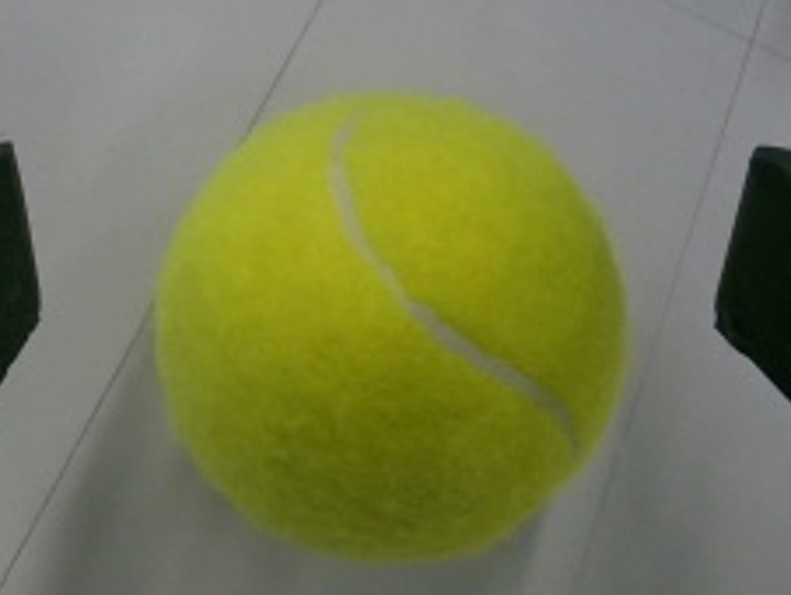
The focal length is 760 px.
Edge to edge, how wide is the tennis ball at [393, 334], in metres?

About 0.060 metres

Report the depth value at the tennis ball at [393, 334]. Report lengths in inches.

About 3.2 inches

